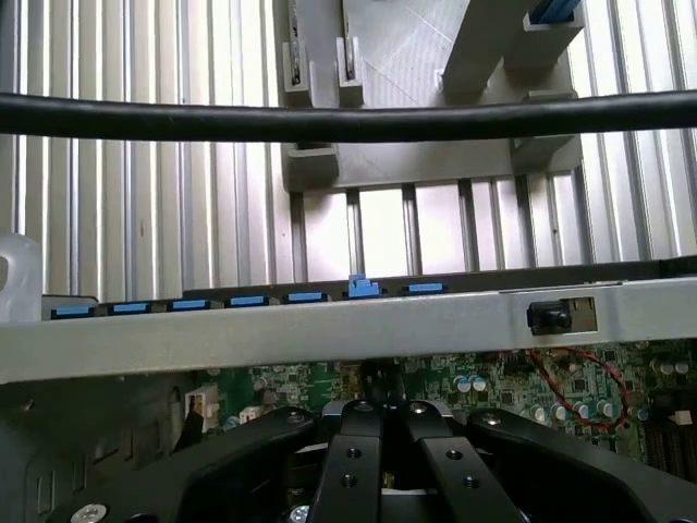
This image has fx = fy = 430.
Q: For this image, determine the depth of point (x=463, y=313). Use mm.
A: around 121 mm
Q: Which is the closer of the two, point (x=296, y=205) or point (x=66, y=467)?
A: point (x=66, y=467)
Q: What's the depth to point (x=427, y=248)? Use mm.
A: around 296 mm
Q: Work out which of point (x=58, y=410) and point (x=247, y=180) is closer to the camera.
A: point (x=58, y=410)
